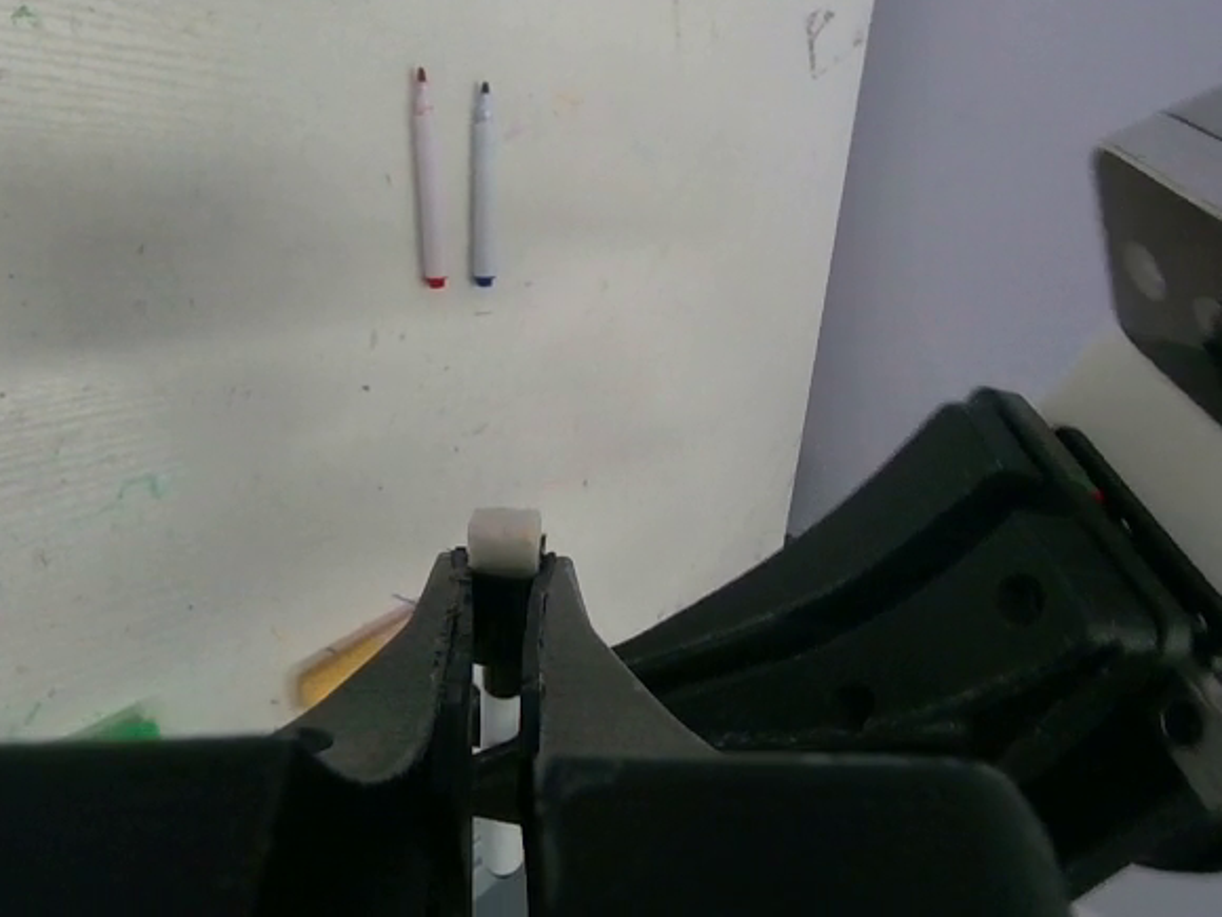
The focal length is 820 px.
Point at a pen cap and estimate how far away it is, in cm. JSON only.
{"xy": [502, 540], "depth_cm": 13.4}
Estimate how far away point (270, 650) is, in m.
0.348
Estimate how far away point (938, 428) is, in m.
0.154
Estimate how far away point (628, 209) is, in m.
0.456
